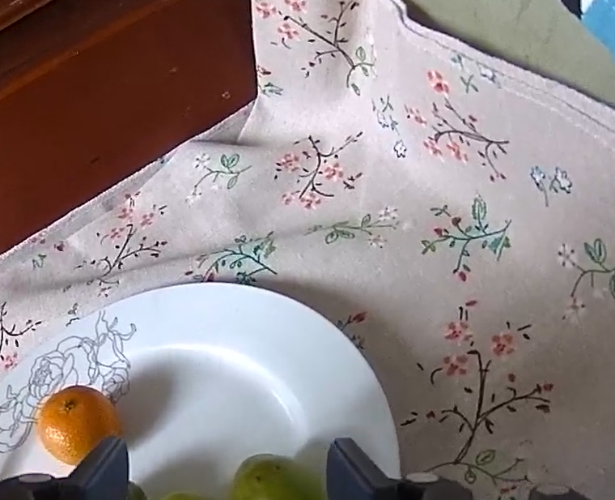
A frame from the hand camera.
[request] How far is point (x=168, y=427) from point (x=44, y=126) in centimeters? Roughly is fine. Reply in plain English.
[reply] I get 19 cm.
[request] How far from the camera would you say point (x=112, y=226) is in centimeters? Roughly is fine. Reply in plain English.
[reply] The camera is 34 cm from point (x=112, y=226).
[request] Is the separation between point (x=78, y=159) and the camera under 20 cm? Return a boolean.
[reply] False
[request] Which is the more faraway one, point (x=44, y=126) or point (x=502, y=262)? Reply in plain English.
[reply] I think point (x=44, y=126).
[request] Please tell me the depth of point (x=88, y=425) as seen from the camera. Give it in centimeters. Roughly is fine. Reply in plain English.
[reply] It's about 21 cm away.
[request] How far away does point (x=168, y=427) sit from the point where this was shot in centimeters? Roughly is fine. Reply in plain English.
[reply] The camera is 23 cm from point (x=168, y=427).
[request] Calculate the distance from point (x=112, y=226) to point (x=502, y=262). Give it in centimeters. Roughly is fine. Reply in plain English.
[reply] 22 cm
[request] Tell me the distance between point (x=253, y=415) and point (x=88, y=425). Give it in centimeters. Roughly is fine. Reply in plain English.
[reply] roughly 6 cm
